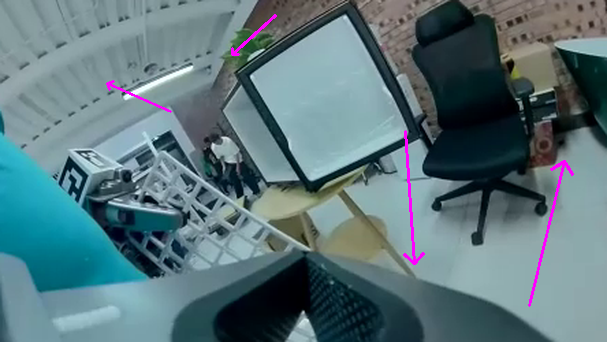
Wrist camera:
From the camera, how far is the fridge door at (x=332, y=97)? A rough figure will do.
Approx. 564 millimeters.

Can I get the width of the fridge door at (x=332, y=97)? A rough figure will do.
Approx. 393 millimeters.

